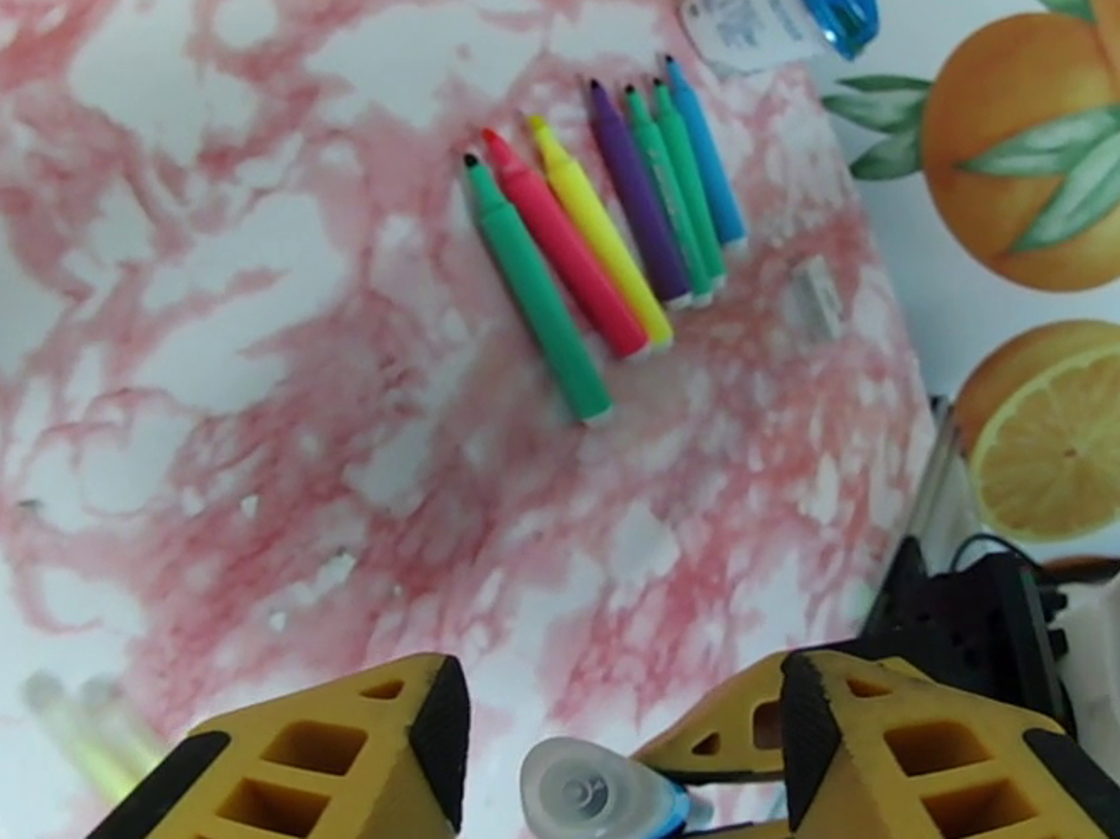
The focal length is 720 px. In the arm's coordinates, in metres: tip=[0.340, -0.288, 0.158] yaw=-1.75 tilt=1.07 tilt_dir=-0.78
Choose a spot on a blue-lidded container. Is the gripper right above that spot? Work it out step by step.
Blue-lidded container: pixel (801, 2)
Spot straight below the gripper: (276, 603)
Gap right in the picture ≈ 0.207 m
Gap up in the picture ≈ 0.324 m
Picture right, in the arm's axes = (cos(yaw), sin(yaw)) = (cos(-1.75), sin(-1.75)) = (-0.178, -0.984)
Picture up, in the arm's axes = (-sin(yaw), cos(yaw)) = (0.984, -0.178)
Move = gap right × picture right + gap up × picture up = 0.207 × (-0.178, -0.984) + 0.324 × (0.984, -0.178) = (0.282, -0.261) m
Goal = tip + move = (0.340, -0.288) + (0.282, -0.261) = (0.622, -0.549) m
Length of the move = √(0.282² + (-0.261)²) = 0.384 m
Lined up (within 0.02 m)? 0.384 ≥ 0.02, so no
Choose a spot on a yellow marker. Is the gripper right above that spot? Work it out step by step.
Yellow marker: pixel (567, 180)
Spot straight below the gripper: (276, 603)
Gap right in the picture ≈ 0.103 m
Gap up in the picture ≈ 0.181 m
Picture right, in the arm's axes = (cos(yaw), sin(yaw)) = (cos(-1.75), sin(-1.75)) = (-0.178, -0.984)
Picture up, in the arm's axes = (-sin(yaw), cos(yaw)) = (0.984, -0.178)
Move = gap right × picture right + gap up × picture up = 0.103 × (-0.178, -0.984) + 0.181 × (0.984, -0.178) = (0.160, -0.134) m
Goal = tip + move = (0.340, -0.288) + (0.160, -0.134) = (0.500, -0.422) m
Length of the move = √(0.160² + (-0.134)²) = 0.209 m
Lined up (within 0.02 m)? 0.209 ≥ 0.02, so no
